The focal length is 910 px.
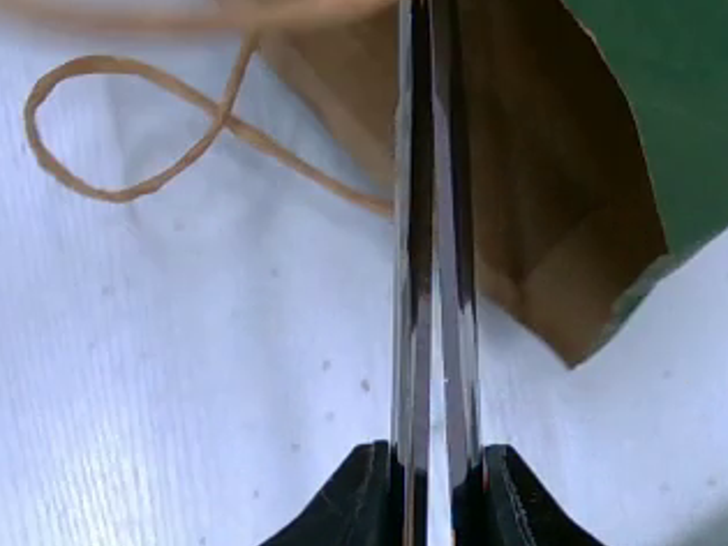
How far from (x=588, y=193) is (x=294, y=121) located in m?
0.106

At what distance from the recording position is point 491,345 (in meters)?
0.322

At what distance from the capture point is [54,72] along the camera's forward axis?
0.316m

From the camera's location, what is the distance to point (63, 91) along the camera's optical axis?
0.318 metres

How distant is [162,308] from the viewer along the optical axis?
0.315 metres

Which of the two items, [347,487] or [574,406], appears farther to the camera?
[574,406]

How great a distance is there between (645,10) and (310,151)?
0.590 ft

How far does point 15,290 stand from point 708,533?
0.849 ft

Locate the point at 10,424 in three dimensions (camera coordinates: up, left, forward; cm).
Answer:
(-5.0, 11.6, 30.8)

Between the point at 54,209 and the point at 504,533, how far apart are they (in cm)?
24.7

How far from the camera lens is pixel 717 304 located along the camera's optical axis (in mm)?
329

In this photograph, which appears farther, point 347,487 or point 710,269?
point 710,269

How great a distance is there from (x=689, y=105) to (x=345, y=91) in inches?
6.09

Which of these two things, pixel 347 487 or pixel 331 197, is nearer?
pixel 347 487

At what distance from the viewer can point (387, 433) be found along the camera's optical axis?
0.312m

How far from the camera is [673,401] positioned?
32.5 cm

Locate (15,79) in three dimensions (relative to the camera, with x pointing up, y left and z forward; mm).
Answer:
(64, 116, 317)

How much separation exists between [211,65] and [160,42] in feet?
0.061

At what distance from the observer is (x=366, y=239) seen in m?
0.321

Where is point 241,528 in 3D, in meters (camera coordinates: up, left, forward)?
(-0.087, 0.041, 0.311)

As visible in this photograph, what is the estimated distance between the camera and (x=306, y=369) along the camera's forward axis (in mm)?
317
